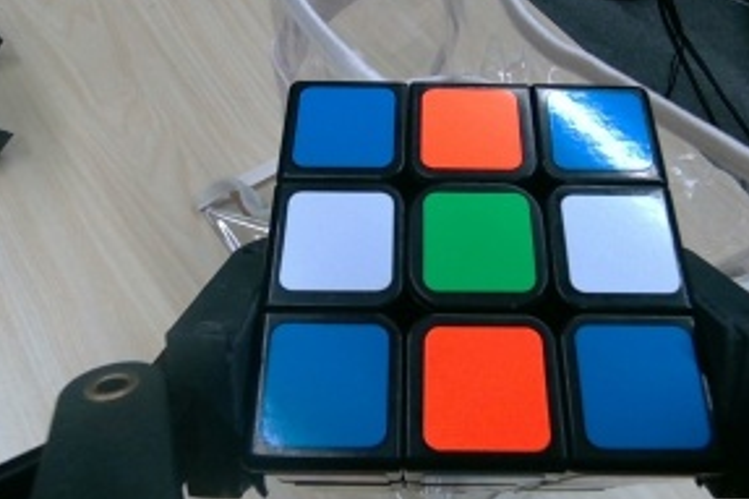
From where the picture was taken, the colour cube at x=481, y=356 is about 7.2 cm away.
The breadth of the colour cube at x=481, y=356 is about 5.7 cm.
